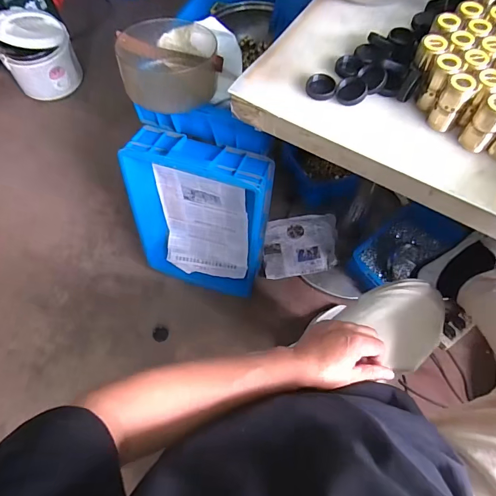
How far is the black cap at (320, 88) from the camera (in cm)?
57.8
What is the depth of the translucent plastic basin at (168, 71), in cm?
82.3
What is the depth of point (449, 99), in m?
0.51
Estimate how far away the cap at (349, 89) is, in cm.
56.5
